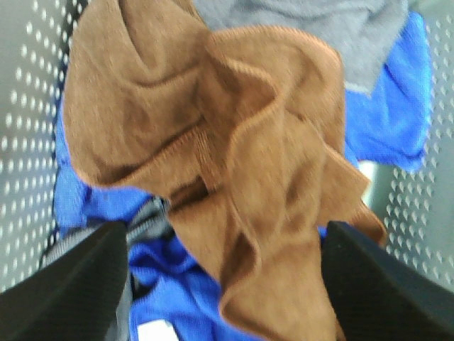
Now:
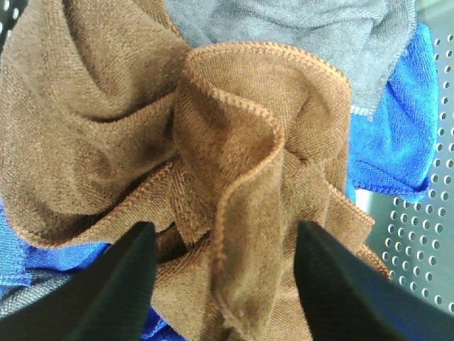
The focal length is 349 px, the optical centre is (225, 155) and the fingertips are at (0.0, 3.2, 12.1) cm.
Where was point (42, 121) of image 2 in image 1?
[99, 89]
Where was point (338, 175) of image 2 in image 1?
[336, 139]
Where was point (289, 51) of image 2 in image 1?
[290, 32]
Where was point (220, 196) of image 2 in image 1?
[232, 134]
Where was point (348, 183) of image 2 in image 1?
[351, 155]
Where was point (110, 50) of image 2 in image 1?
[150, 34]
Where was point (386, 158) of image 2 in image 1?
[384, 131]
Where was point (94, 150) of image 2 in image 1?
[138, 111]
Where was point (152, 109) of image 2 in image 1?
[182, 78]
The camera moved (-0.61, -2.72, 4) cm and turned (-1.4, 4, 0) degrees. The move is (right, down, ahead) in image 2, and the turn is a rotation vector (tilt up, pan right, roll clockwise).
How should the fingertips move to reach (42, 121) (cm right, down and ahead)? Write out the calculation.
Same point in image 1: (99, 89)
Lens distortion: small
Corrected for the turn = (99, 89) rotated by (1.4, -4, 0) degrees = (70, 78)
Parallax in y = 78 - 121 = -43 px
Pixels from centre = 78 - 155 = -77 px
Depth = (focal length * move down - pixels from centre * move ahead) / parallax = (349 * (-2.72) - (-77) * 4) / (-43) = (-949.28 - (-308)) / (-43) = -641.28 / (-43) = 14.9 cm
Right of the camera = (x - centre x) * depth / focal length = (42 - 225) * 14.9 / 349 = -7.8 cm
Down from the camera = (y - centre y) * depth / focal length = (121 - 155) * 14.9 / 349 = -1.5 cm
From the fingertips = (right, down, depth) - fingertips = (-7.8, -1.5, 14.9) - (0.0, 3.2, 12.1) = (-7.8, -4.7, 2.8) cm
Between the fingers? no
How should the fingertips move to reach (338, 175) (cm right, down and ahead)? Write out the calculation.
Same point in image 1: (336, 139)
Lens distortion: small
Corrected for the turn = (336, 139) rotated by (1.4, -4, 0) degrees = (310, 131)
Parallax in y = 131 - 175 = -44 px
Pixels from centre = 131 - 155 = -24 px
Depth = (focal length * move down - pixels from centre * move ahead) / parallax = (349 * (-2.72) - (-24) * 4) / (-44) = (-949.28 - (-96)) / (-44) = -853.28 / (-44) = 19.4 cm
Right of the camera = (x - centre x) * depth / focal length = (338 - 225) * 19.4 / 349 = 6.3 cm
Down from the camera = (y - centre y) * depth / focal length = (175 - 155) * 19.4 / 349 = 1.1 cm
From the fingertips = (right, down, depth) - fingertips = (6.3, 1.1, 19.4) - (0.0, 3.2, 12.1) = (6.3, -2.1, 7.3) cm
Between the fingers? no
